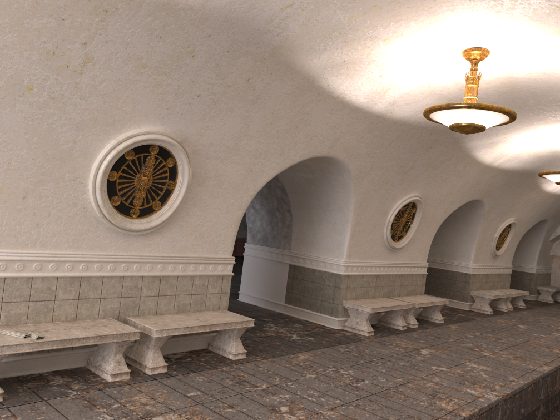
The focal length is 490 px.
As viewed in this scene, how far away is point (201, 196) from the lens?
619cm

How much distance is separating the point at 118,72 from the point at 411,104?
13.9ft

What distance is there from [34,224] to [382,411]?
13.0ft

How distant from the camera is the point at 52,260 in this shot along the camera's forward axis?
4983 millimetres

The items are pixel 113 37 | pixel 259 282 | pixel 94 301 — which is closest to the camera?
pixel 113 37

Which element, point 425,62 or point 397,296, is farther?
point 397,296

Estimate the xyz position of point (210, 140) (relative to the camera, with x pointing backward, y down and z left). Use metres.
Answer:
(-5.87, -0.83, 0.83)

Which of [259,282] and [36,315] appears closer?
[36,315]

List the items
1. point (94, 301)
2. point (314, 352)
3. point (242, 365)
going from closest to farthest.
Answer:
point (94, 301)
point (242, 365)
point (314, 352)

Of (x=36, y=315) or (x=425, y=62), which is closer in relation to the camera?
(x=36, y=315)

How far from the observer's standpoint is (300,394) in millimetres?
5245

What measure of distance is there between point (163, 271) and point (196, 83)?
2.29 meters

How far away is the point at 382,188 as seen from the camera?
350 inches

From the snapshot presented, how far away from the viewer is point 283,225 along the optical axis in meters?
9.85

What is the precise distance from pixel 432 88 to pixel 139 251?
4.42 metres

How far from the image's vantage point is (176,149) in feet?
18.2

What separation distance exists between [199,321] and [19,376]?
1.93 meters

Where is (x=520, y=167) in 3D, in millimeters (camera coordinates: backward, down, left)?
(-11240, -963, -5473)

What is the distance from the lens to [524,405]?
6765 millimetres

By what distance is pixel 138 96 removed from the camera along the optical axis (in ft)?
16.3

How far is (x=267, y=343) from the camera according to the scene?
7.21 metres

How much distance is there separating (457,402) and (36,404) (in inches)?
172

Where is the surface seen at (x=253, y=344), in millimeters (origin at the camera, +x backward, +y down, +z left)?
(-7081, 1925, 383)
